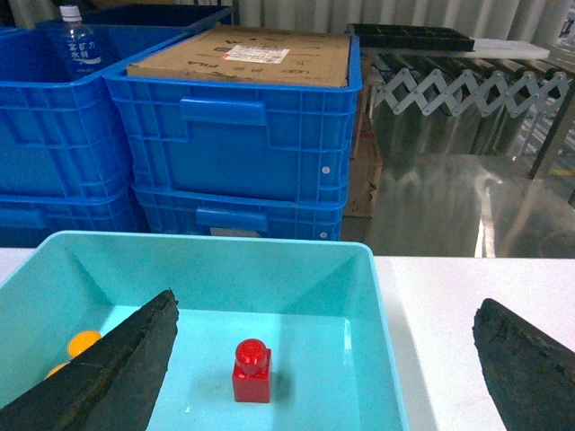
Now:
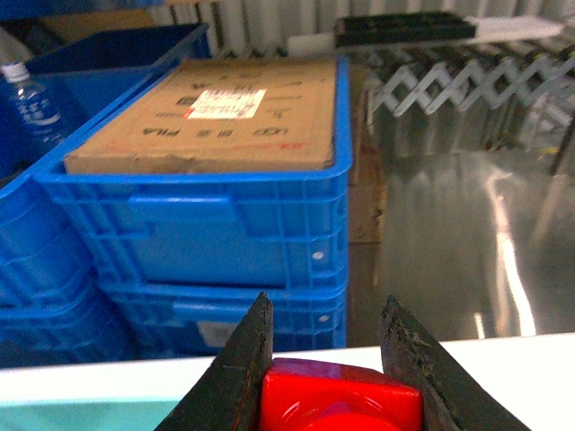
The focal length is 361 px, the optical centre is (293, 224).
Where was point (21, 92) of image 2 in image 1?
[72, 31]
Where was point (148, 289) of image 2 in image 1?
[177, 193]
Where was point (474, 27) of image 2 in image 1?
[471, 42]
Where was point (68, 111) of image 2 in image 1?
[107, 58]
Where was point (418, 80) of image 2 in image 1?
[417, 83]
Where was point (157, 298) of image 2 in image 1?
[183, 204]
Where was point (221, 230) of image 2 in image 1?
[250, 138]
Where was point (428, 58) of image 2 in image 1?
[427, 64]
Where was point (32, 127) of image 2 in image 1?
[77, 65]
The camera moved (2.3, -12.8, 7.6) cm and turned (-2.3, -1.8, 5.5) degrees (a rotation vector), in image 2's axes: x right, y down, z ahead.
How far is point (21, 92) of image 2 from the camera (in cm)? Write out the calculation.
Match in image 1: (72, 31)
Lens distortion: small
Without the rotation = (72, 31) rotated by (2.3, 1.8, -5.5) degrees = (65, 38)
Parallax in y = 38 − 92 = -54 px
Pixels from centre = 38 − 224 = -186 px
Depth = (focal length × move down − pixels from centre × move ahead) / parallax = (361 × (-12.8) − (-186) × 7.6) / (-54) = (-4620.8 − (-1413.6)) / (-54) = -3207.2 / (-54) = 59.4 cm
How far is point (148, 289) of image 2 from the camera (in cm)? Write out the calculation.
Match in image 1: (177, 193)
Lens distortion: small
Without the rotation = (177, 193) rotated by (2.3, 1.8, -5.5) degrees = (186, 189)
Parallax in y = 189 − 289 = -100 px
Pixels from centre = 189 − 224 = -35 px
Depth = (focal length × move down − pixels from centre × move ahead) / parallax = (361 × (-12.8) − (-35) × 7.6) / (-100) = (-4620.8 − (-266)) / (-100) = -4354.8 / (-100) = 43.5 cm
